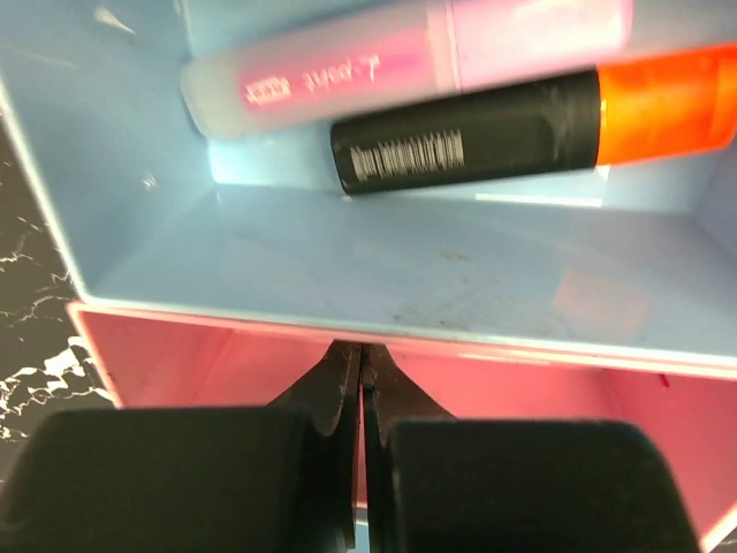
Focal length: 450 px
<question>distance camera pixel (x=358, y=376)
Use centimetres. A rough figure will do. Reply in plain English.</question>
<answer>It's about 10cm away.</answer>
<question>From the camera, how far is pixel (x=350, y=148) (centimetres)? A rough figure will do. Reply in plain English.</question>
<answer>I'd say 13cm.</answer>
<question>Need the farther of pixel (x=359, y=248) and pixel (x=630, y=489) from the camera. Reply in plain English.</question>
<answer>It's pixel (x=359, y=248).</answer>
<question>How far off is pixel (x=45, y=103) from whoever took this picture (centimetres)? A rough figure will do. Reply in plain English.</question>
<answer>Roughly 9cm from the viewpoint.</answer>
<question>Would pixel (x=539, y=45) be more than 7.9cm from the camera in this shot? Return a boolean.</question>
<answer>true</answer>
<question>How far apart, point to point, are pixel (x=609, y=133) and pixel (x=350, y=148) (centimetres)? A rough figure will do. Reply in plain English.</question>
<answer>It's about 7cm.</answer>
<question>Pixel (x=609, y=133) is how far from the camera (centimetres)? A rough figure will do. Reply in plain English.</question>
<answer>It's 12cm away.</answer>
